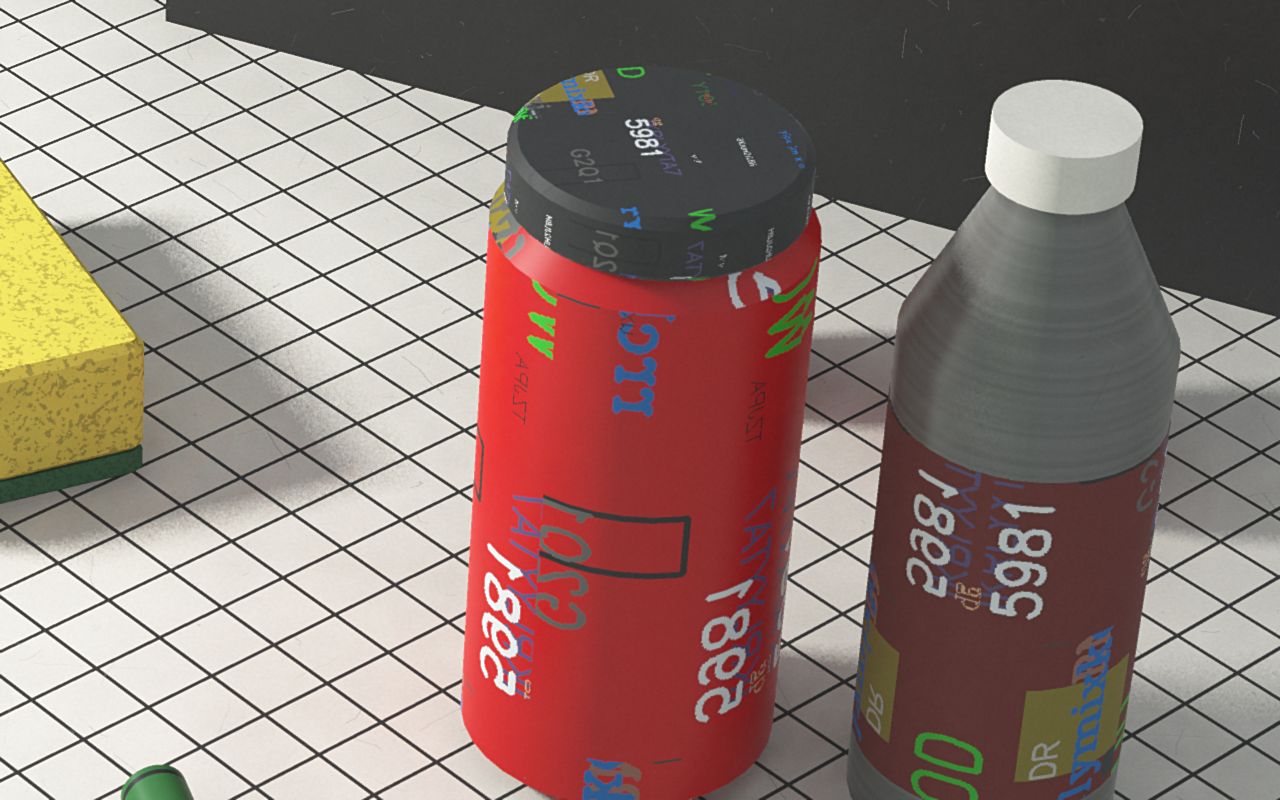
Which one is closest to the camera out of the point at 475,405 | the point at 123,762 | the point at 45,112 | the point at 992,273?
the point at 992,273

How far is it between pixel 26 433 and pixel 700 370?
206mm

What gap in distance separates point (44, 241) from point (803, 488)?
0.614 feet

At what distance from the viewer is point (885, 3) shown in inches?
49.55

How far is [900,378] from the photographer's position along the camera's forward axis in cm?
102.9

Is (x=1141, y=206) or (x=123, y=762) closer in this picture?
(x=123, y=762)

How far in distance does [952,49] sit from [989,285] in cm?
25.8

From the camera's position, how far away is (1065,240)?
3.291 feet

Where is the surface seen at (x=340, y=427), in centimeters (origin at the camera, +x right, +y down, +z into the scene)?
(-7.1, 0.6, 119.5)

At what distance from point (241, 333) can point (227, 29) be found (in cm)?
14.2

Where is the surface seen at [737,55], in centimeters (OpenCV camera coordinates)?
(2.5, -8.7, 128.3)

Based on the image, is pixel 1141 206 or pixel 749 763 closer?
pixel 749 763

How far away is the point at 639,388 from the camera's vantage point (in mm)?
1014

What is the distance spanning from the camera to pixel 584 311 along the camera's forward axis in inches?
39.64

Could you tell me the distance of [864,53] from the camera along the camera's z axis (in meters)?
1.268

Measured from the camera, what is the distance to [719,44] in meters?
1.284

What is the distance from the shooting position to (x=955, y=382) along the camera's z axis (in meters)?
1.013

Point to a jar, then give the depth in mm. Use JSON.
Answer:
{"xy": [638, 434], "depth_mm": 1020}
